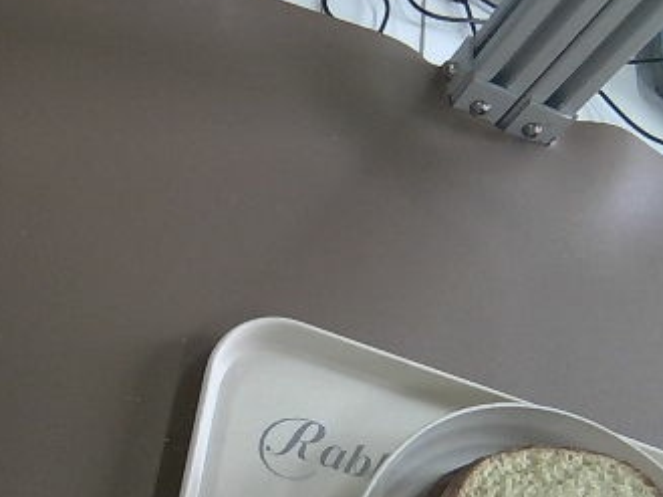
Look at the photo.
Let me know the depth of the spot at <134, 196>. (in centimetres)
39 centimetres
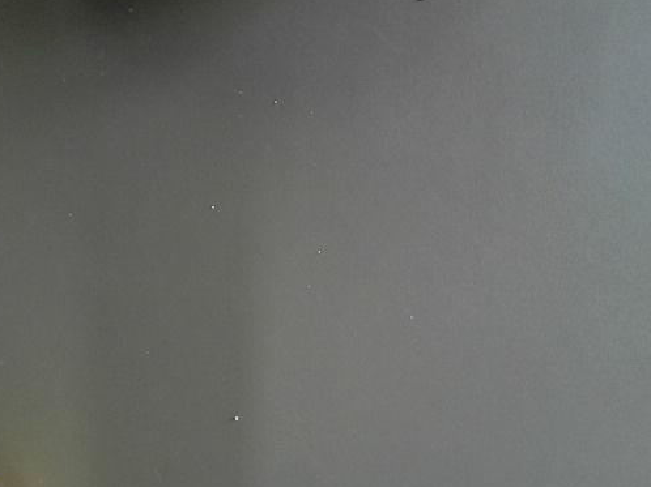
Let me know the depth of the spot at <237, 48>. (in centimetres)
30 centimetres
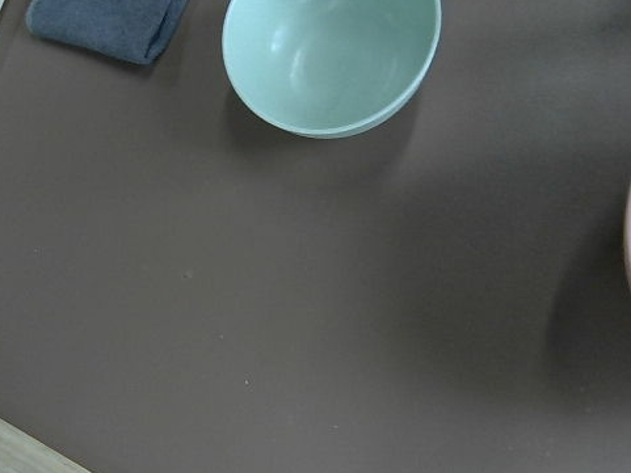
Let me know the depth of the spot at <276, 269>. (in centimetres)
41 centimetres
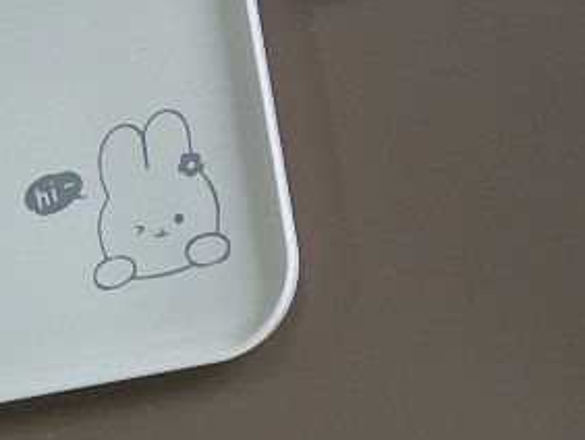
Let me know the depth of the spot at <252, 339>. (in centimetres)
33 centimetres
